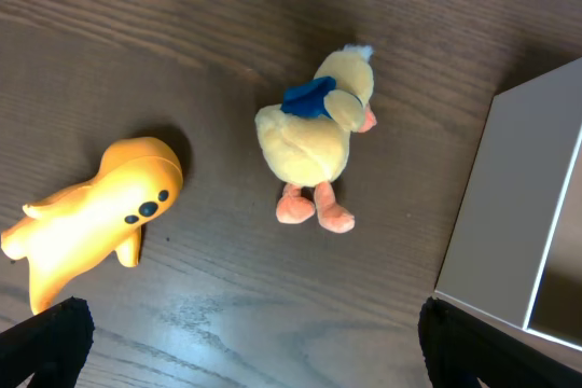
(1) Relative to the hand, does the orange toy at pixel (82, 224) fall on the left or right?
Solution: left
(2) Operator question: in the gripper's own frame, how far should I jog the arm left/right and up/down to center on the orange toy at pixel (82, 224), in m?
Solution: 0.117 meters left / 0.054 meters down
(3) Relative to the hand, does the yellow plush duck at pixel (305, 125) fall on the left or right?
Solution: right
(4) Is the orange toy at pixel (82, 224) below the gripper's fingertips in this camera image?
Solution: no
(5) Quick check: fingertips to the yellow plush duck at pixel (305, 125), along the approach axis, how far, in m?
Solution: 0.177 meters
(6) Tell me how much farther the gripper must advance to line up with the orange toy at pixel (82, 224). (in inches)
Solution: 5.4 inches
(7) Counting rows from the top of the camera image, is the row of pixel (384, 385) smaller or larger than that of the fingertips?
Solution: larger
